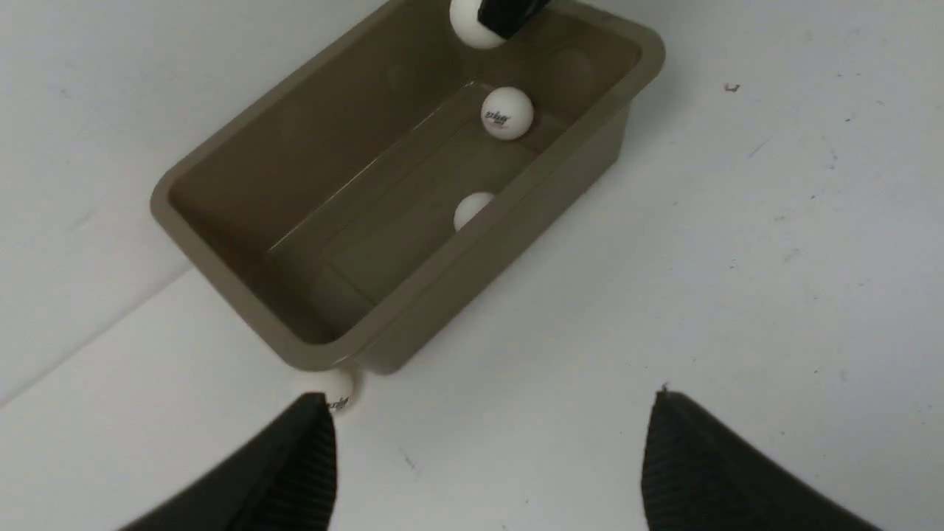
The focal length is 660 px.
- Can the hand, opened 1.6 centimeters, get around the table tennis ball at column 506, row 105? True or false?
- false
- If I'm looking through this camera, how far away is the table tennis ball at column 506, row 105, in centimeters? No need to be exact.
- 50 centimeters
